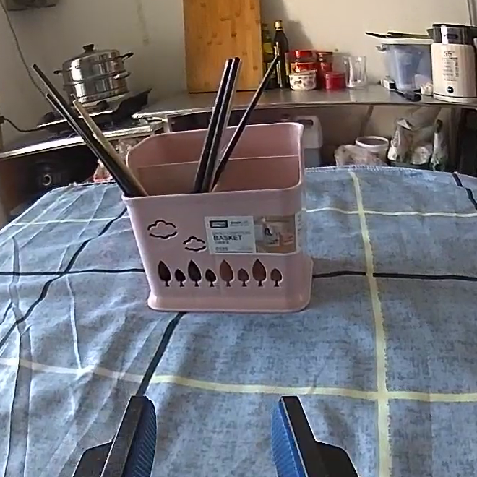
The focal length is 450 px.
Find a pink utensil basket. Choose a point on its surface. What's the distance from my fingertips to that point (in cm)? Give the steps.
Where the fingertips would meet: at (214, 421), depth ≈ 12.9 cm
Pink utensil basket: at (227, 248), depth ≈ 36.0 cm
Forward = object depth − fingertip depth = 36.0 − 12.9 = 23.1 cm
Right of the fingertips ≈ 1.3 cm
Down from the fingertips ≈ -7.7 cm
Distance = √(forward² + right² + down²) = √(23.1² + 1.3² + (-7.7)²) = 24.4 cm
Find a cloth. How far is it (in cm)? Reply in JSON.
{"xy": [448, 350], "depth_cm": 29.3}
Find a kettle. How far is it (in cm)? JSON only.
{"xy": [452, 53], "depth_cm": 98.8}
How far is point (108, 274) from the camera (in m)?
0.47
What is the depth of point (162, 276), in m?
0.39
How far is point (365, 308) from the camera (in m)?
0.36
